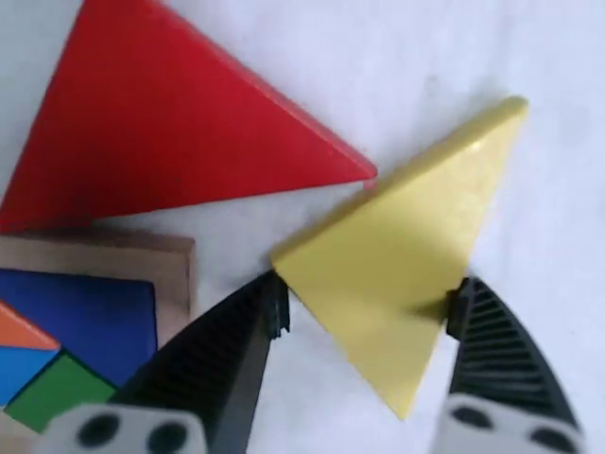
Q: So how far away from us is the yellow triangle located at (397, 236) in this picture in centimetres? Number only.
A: 10.9
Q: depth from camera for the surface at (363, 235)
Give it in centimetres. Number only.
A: 10.9
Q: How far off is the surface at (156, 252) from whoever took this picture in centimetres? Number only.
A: 11.0
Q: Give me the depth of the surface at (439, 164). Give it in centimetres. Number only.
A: 10.1
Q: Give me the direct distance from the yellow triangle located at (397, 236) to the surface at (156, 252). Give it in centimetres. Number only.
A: 6.2
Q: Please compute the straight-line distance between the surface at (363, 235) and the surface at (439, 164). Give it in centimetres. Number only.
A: 2.5
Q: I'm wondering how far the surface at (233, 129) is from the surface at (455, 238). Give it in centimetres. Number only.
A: 6.2
